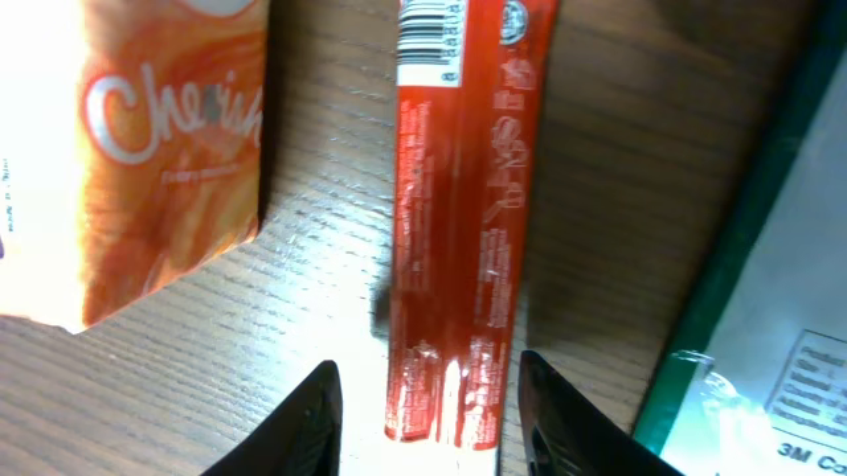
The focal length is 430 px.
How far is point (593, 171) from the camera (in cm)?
9.4
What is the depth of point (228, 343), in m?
0.120
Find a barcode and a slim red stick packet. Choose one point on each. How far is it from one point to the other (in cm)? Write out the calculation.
Barcode: at (430, 45), depth ≈ 8.0 cm
Slim red stick packet: at (474, 41), depth ≈ 7.9 cm
Offset across the image ≈ 0.8 cm
Depth offset = 8.0 - 7.9 = 0.1 cm
Straight-line distance = √(offset across the image² + depth offset²) = √(0.8² + 0.1²) = 0.8 cm
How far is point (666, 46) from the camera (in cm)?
8.5
